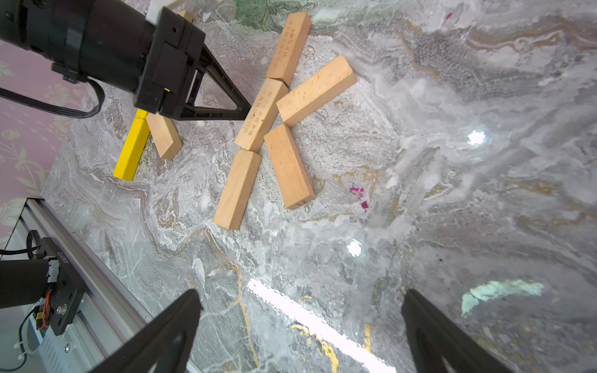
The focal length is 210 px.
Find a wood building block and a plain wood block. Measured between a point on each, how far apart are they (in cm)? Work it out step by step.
Wood building block: at (334, 78), depth ≈ 18.9 cm
Plain wood block: at (264, 109), depth ≈ 21.8 cm
Difference across the image ≈ 7.0 cm
Depth difference = 21.8 − 18.9 = 2.9 cm
Straight-line distance = √(difference across the image² + depth difference²) = √(7.0² + 2.9²) = 7.6 cm
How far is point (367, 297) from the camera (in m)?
0.15
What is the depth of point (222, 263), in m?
0.21
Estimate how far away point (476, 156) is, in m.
0.14
